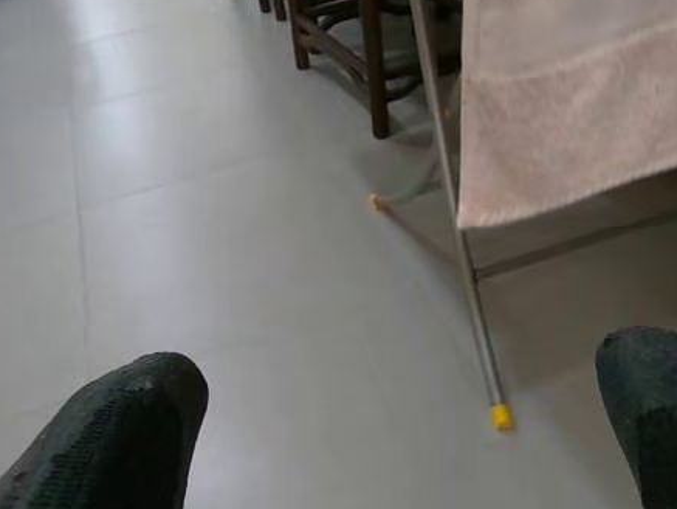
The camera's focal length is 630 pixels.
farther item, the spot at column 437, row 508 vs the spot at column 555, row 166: the spot at column 437, row 508
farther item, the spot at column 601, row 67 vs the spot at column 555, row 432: the spot at column 555, row 432
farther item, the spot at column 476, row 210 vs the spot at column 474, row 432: the spot at column 474, row 432
